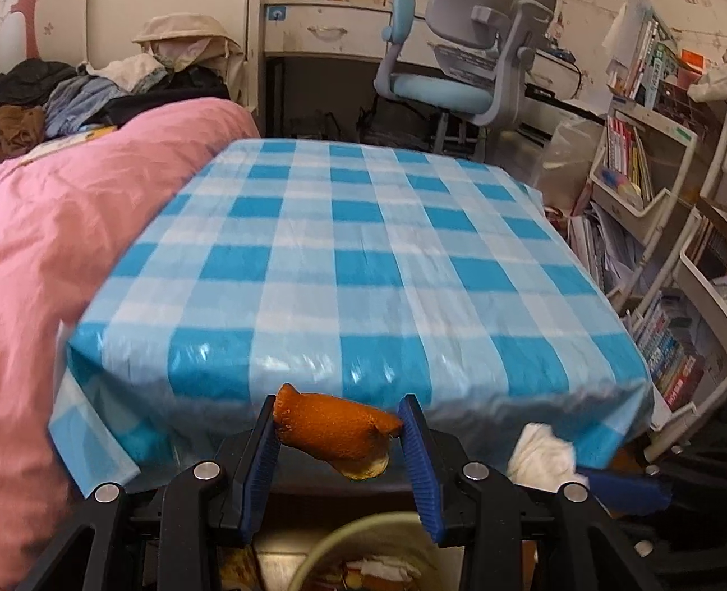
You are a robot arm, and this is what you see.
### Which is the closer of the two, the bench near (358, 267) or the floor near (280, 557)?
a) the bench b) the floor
a

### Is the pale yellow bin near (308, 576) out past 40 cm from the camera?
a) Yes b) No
b

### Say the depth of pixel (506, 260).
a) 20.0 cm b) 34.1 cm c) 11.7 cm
b

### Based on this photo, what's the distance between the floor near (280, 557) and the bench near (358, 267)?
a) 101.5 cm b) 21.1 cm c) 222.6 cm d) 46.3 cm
d

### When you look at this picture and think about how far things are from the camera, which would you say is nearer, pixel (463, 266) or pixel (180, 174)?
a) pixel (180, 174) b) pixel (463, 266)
b

